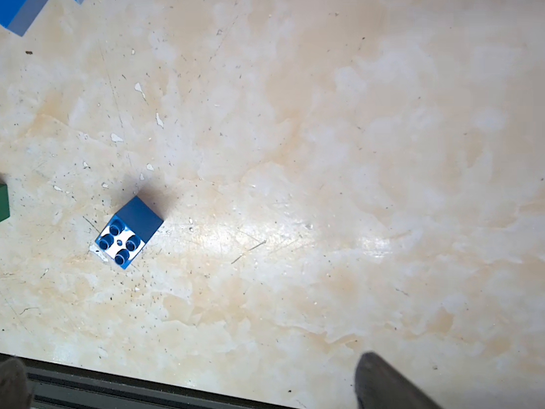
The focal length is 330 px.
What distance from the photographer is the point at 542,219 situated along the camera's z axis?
0.254m

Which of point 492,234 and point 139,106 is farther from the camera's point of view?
point 492,234

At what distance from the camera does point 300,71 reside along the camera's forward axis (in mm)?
227

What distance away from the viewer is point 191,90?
0.232 metres

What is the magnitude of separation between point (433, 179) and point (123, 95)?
0.223m

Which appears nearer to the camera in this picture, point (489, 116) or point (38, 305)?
point (489, 116)

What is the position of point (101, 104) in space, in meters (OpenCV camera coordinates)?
(-0.135, -0.074, 0.237)

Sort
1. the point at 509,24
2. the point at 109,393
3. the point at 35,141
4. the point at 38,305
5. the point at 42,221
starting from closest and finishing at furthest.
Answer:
the point at 509,24 < the point at 35,141 < the point at 42,221 < the point at 38,305 < the point at 109,393

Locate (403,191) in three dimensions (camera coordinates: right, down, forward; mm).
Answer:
(83, -9, 251)

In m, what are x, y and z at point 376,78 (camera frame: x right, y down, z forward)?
(0.062, -0.075, 0.228)

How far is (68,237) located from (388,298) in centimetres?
27.3

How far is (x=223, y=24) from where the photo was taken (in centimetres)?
21.8

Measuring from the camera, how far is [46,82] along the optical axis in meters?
0.232

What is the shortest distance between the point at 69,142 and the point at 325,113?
20.4cm

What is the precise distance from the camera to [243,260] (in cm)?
27.6

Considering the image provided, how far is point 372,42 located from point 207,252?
0.182 meters

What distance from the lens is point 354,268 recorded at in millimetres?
272

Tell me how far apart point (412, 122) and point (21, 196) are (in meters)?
0.324

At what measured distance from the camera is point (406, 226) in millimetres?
260

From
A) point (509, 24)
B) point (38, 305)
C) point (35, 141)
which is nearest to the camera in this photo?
point (509, 24)

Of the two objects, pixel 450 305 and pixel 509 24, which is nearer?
pixel 509 24

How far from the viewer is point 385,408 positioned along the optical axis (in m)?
0.092

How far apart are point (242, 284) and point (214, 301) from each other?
0.031m
